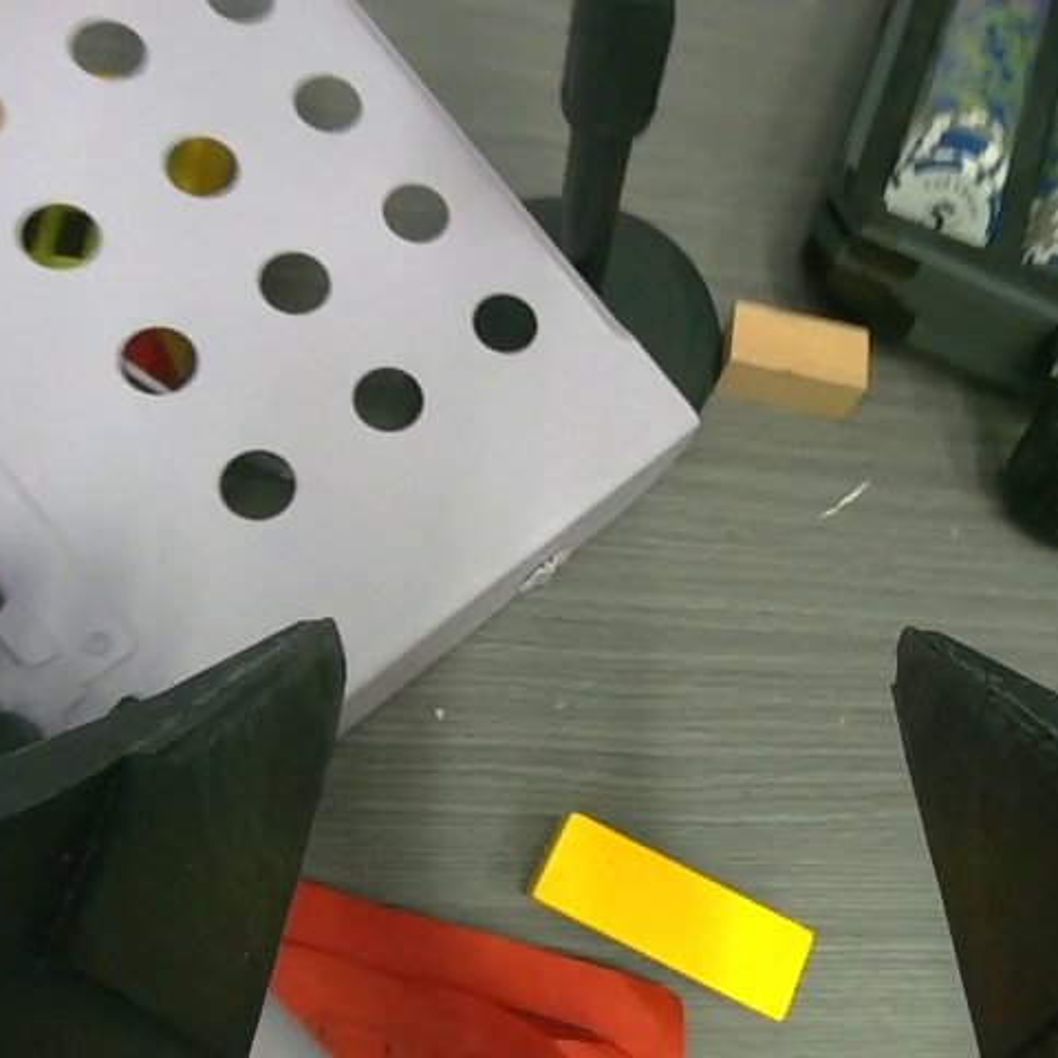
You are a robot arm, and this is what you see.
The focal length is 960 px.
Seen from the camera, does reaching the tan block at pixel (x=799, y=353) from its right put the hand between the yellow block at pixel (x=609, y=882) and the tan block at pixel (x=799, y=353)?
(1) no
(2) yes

1

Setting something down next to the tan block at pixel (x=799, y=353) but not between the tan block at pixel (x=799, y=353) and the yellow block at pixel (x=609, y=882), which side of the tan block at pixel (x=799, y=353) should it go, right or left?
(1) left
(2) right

2

